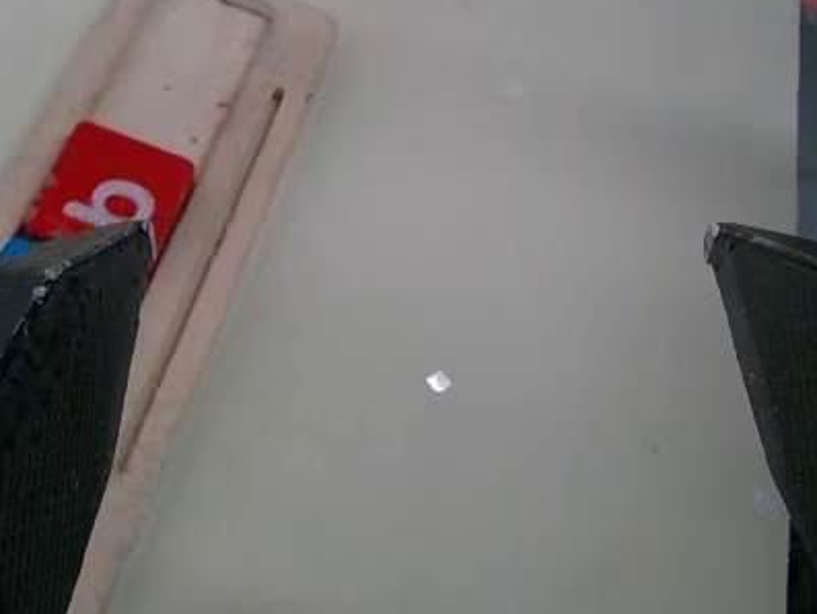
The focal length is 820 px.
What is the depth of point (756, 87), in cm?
26.8
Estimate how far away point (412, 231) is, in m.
0.213
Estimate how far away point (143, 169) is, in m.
0.193
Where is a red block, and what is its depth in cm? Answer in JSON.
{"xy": [108, 178], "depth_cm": 19.0}
